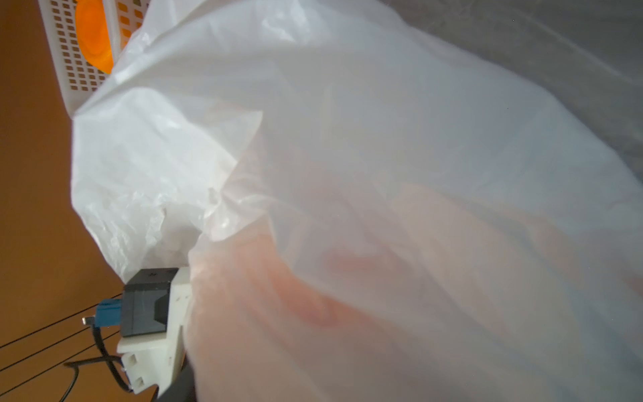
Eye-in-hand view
### Let me know the depth of the spot at pixel (579, 39).
11.2 centimeters.

### Quick one: depth of the spot at pixel (519, 58)?
12.4 centimeters.

### depth from camera for the spot at pixel (202, 378)
6.1 centimeters.

### nearer the camera? the spot at pixel (71, 242) or the spot at pixel (254, 321)
The spot at pixel (254, 321).

### Is it the spot at pixel (579, 43) or the spot at pixel (73, 63) that's farther from the camera?
The spot at pixel (73, 63).

### How far does the spot at pixel (202, 378) sit from the spot at pixel (579, 43)?
20.7 centimeters.

